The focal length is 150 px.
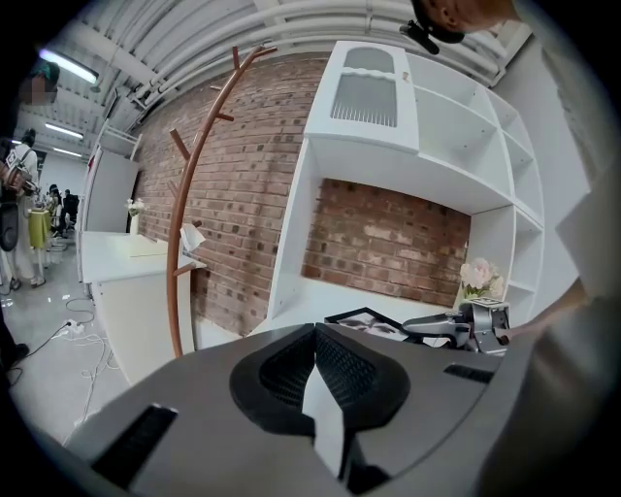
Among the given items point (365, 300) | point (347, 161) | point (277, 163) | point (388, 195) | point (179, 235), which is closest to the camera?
point (179, 235)

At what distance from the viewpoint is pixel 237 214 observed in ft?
2.390

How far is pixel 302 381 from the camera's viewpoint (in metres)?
0.086

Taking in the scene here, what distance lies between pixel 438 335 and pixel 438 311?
19.25 inches

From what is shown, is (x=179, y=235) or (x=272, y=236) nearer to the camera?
(x=179, y=235)

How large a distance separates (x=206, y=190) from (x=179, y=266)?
0.493 m

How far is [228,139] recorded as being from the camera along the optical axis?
0.740 metres

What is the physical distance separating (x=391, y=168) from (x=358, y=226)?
0.930ft

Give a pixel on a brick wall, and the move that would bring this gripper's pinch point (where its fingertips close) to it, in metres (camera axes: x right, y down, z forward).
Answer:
[387,238], offset (0.318, -0.106, 0.495)

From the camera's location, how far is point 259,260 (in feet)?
2.329

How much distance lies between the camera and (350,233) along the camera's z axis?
0.632m

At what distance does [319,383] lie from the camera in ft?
0.681

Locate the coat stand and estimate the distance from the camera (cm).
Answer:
(182, 199), 31.1 cm

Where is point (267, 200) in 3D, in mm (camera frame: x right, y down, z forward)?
(-230, -250, 696)

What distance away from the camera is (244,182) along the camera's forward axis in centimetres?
71.9

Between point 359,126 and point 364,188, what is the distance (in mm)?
335

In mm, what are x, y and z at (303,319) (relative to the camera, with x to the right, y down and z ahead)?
(-30, 209, 415)

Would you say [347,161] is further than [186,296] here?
No

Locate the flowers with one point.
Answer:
(476, 276)

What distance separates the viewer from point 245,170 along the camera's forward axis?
0.717m
